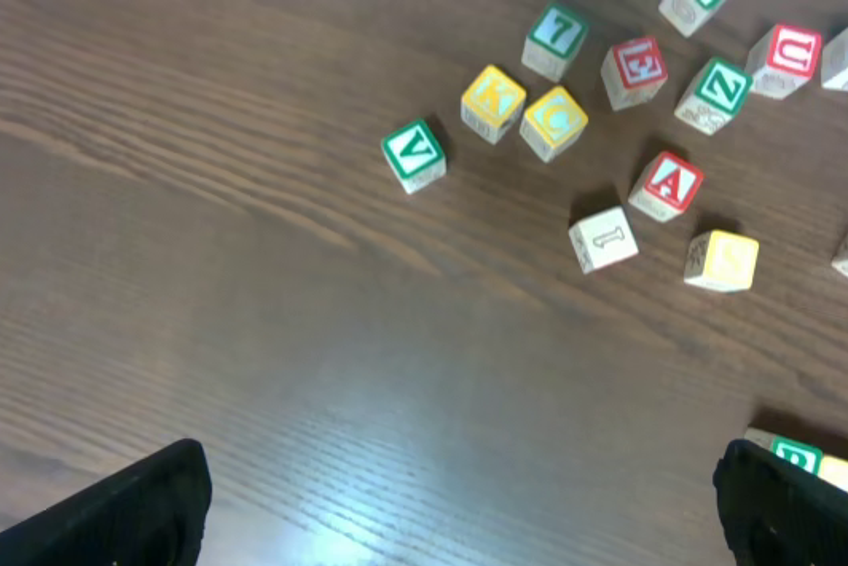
(1) How wide is the yellow-faced cube @ (494, 96), for grasping purposes?
Solution: Approximately 0.034 metres.
(2) So how far away from us is the yellow-faced cube @ (494, 96) in this picture?
Solution: It's roughly 0.320 metres from the lens.
